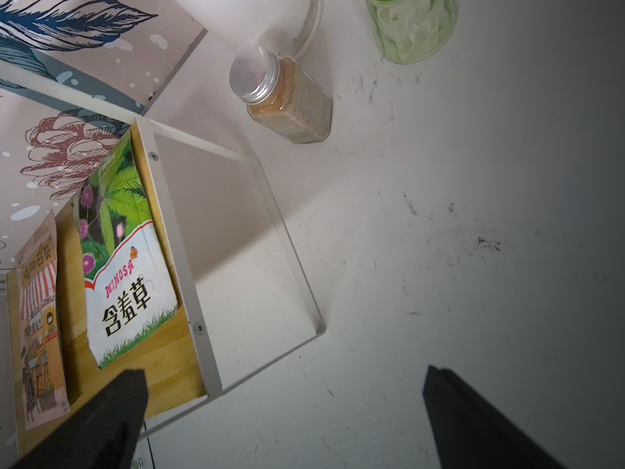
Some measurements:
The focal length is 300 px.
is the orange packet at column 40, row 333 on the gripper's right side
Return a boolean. False
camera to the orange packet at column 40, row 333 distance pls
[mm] Looks like 292 millimeters.
